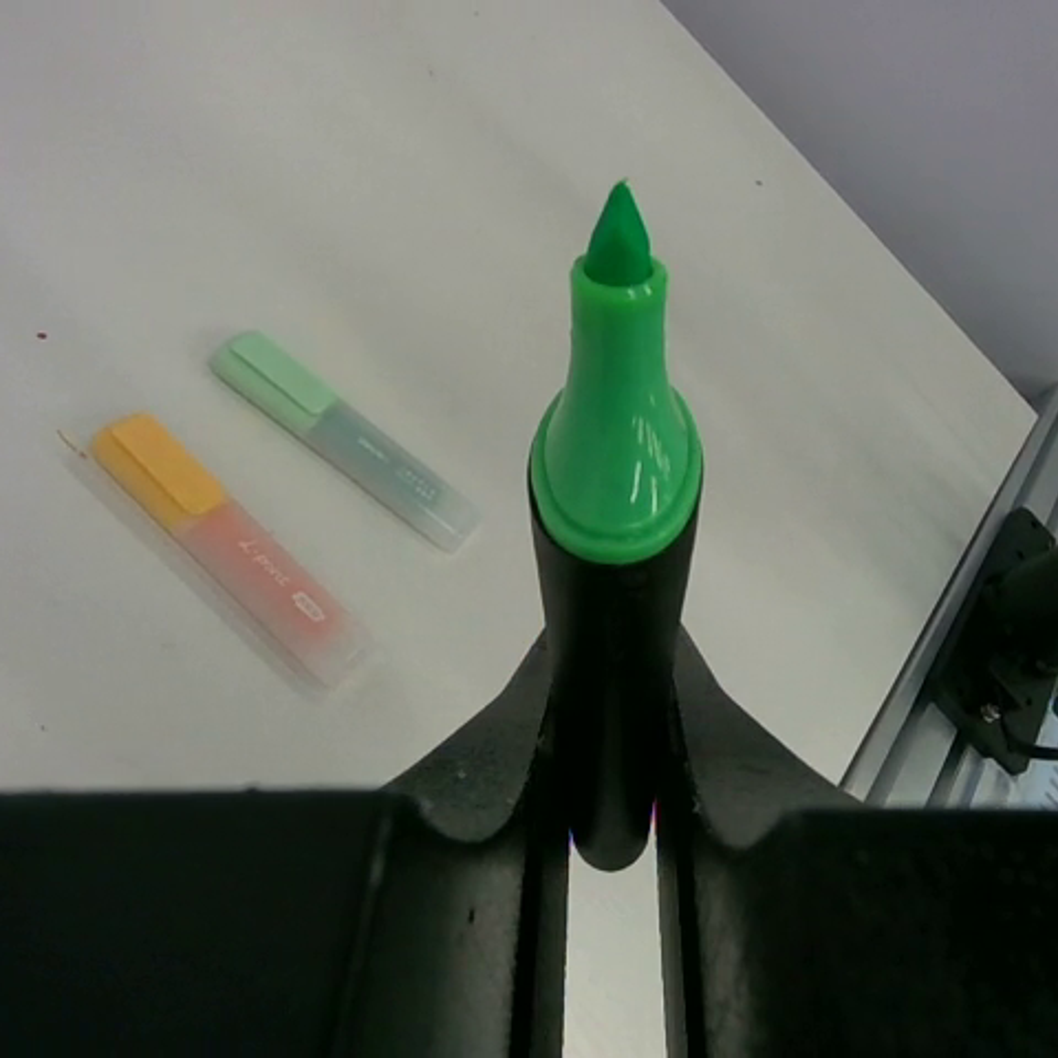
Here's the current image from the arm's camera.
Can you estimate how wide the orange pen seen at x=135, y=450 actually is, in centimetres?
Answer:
2.2 centimetres
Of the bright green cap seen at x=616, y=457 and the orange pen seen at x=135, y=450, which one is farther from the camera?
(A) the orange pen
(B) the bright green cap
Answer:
(A) the orange pen
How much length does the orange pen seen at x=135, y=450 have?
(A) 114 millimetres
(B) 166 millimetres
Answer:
(A) 114 millimetres
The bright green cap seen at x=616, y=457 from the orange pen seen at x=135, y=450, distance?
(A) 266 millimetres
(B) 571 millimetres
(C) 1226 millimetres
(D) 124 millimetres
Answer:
(A) 266 millimetres
